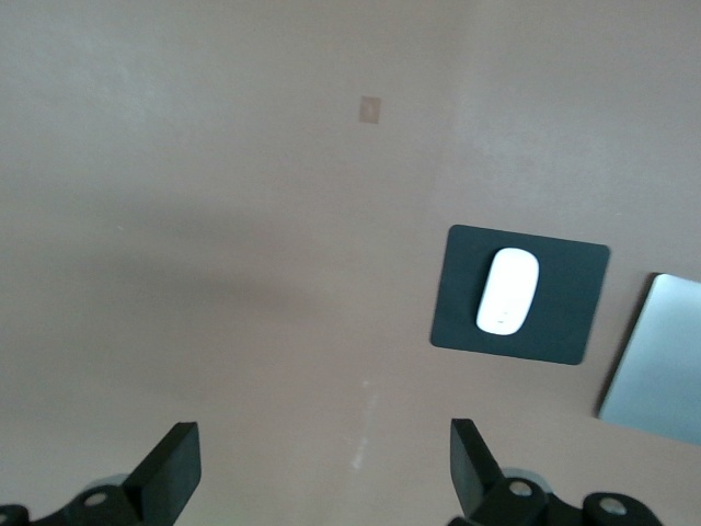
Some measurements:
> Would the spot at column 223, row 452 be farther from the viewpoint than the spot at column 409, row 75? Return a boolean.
true
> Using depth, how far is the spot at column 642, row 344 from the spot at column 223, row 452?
58.6 centimetres
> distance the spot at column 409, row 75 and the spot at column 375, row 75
4.0 centimetres
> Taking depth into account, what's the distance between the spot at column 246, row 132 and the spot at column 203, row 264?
17.6 centimetres
